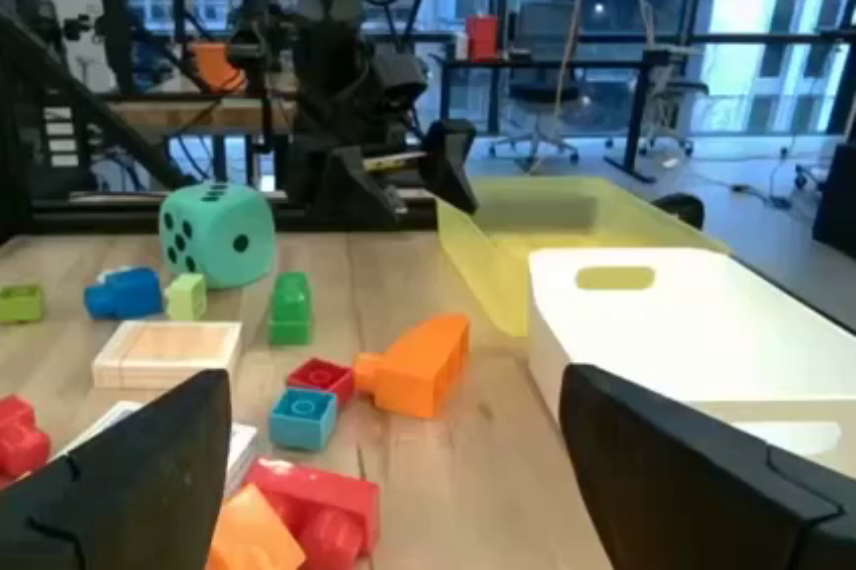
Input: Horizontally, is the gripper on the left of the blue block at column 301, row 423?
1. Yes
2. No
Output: 2. No
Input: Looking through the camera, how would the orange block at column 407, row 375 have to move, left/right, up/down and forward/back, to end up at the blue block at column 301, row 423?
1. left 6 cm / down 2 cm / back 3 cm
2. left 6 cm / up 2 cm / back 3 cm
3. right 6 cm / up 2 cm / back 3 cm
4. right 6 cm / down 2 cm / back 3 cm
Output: 1. left 6 cm / down 2 cm / back 3 cm
